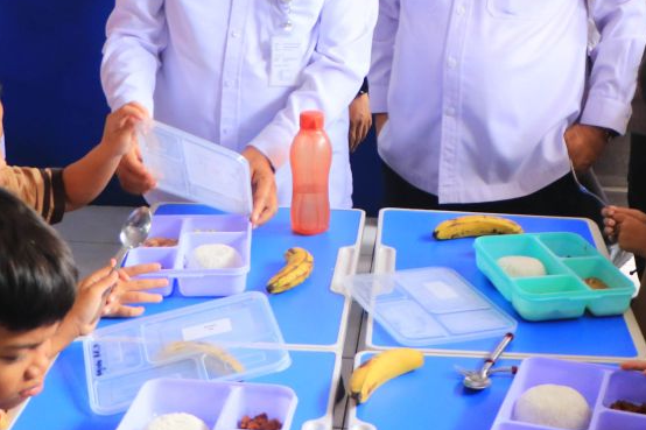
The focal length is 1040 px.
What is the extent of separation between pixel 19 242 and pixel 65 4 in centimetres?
340

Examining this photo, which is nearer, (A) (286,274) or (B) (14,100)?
(A) (286,274)

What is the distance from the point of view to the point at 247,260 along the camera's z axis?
1.92 m

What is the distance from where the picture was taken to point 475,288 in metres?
1.88

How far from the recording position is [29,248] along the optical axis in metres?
1.38

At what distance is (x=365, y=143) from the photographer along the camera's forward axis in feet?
15.0

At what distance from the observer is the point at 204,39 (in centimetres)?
236

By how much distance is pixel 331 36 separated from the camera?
239 centimetres

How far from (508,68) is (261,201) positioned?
0.71 m

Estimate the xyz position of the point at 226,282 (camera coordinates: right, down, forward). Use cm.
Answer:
(-17, 12, 185)

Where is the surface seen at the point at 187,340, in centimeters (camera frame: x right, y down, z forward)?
(-21, 20, 167)

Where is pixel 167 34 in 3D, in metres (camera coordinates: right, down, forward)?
(-0.36, -0.42, 2.45)

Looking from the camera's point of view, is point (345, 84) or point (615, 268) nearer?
point (615, 268)

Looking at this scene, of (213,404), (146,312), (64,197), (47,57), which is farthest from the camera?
(47,57)

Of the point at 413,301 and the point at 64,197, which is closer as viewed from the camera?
the point at 413,301

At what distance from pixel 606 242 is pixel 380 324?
2.18ft

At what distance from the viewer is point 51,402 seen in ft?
5.05

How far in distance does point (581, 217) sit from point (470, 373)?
3.42 feet

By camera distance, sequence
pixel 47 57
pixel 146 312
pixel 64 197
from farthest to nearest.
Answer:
1. pixel 47 57
2. pixel 64 197
3. pixel 146 312

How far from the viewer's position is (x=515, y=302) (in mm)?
1779

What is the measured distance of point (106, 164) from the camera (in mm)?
2066

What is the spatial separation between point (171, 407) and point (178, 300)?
1.36 feet

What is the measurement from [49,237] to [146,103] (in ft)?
2.89
